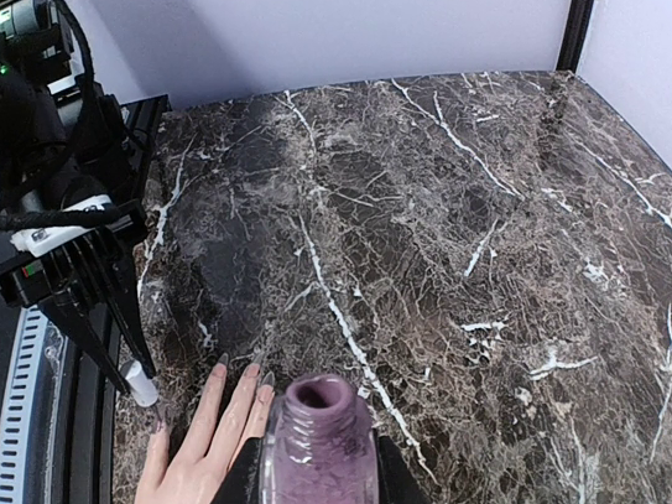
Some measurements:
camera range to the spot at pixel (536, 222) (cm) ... 41.8
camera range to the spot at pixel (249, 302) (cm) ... 36.9
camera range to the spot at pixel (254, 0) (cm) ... 52.8
